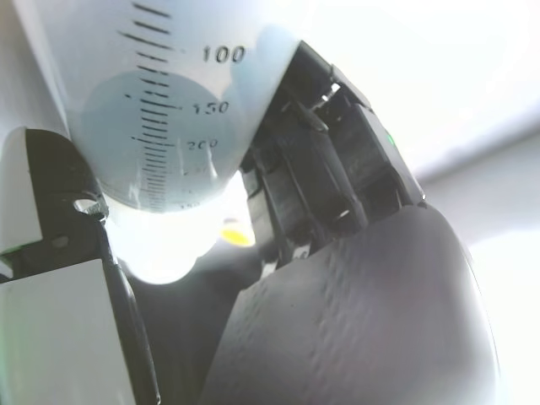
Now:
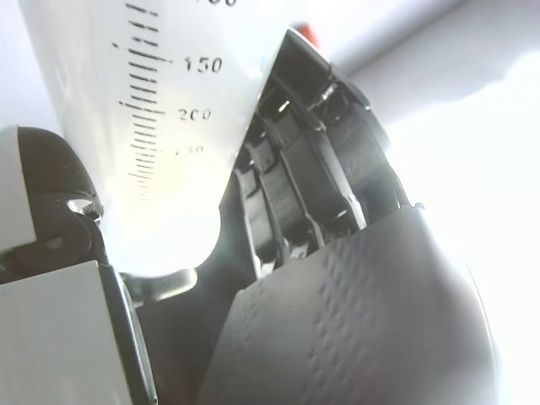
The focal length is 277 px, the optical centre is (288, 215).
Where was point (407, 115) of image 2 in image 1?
[478, 239]
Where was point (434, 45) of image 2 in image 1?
[501, 173]
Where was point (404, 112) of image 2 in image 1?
[475, 236]
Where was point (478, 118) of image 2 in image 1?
out of view
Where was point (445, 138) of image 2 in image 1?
[527, 268]
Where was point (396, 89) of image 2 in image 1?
[464, 212]
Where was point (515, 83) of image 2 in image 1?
out of view
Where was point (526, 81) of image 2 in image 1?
out of view
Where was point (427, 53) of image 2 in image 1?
[494, 180]
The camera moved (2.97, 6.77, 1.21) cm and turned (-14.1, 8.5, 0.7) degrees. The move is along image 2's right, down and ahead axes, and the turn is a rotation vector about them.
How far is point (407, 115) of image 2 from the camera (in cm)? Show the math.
Same point in image 1: (478, 239)
Lens distortion: small
With the camera's turn undone = (478, 239) rotated by (14.1, -8.5, -0.7) degrees = (424, 169)
Parallax in y = 169 - 115 = 54 px
Pixels from centre = 169 - 215 = -46 px
Depth = (focal length * move down - pixels from centre * move ahead) / parallax = (277 * 6.77 - (-46) * 1.21) / 54 = (1875.29 - (-55.66)) / 54 = 1930.95 / 54 = 35.8 cm
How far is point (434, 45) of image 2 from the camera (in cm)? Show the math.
Same point in image 1: (501, 173)
Lens distortion: small
With the camera's turn undone = (501, 173) rotated by (14.1, -8.5, -0.7) degrees = (452, 105)
Parallax in y = 105 - 45 = 60 px
Pixels from centre = 105 - 215 = -110 px
Depth = (focal length * move down - pixels from centre * move ahead) / parallax = (277 * 6.77 - (-110) * 1.21) / 60 = (1875.29 - (-133.1)) / 60 = 2008.39 / 60 = 33.5 cm
